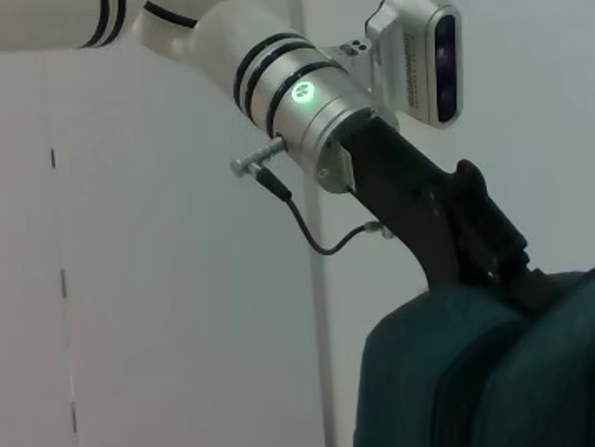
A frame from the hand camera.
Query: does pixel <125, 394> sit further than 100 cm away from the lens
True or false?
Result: true
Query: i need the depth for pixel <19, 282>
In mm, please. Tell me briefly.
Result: In this image, the depth of pixel <19, 282> is roughly 1490 mm.
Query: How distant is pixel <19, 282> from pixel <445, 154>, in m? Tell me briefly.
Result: The distance separating pixel <445, 154> and pixel <19, 282> is roughly 0.691 m.
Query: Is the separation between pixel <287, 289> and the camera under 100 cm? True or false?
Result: false
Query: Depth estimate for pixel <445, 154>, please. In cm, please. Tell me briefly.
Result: Pixel <445, 154> sits 111.3 cm from the camera.
